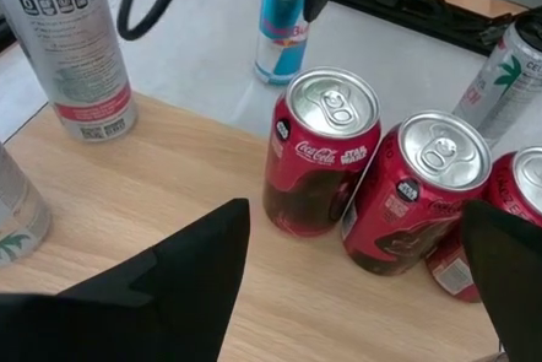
(1) Am I, at my fingertips, closer than 0.08 metres to the red cans seen at <323, 147>?
A: No B: Yes
Solution: A
